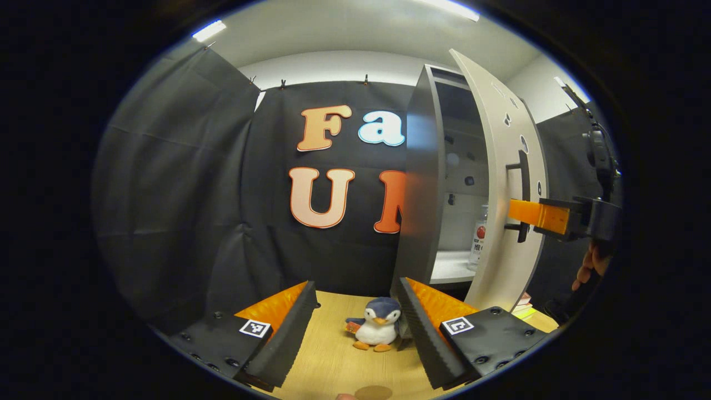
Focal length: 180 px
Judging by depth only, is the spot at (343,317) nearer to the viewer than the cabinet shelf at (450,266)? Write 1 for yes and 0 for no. 0
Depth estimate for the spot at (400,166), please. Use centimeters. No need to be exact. 79 cm
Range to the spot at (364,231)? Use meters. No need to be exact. 0.78 m
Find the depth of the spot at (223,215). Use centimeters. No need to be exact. 67 cm
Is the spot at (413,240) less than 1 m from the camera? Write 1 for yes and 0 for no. 1
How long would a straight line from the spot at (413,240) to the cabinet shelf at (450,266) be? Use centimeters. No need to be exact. 13 cm
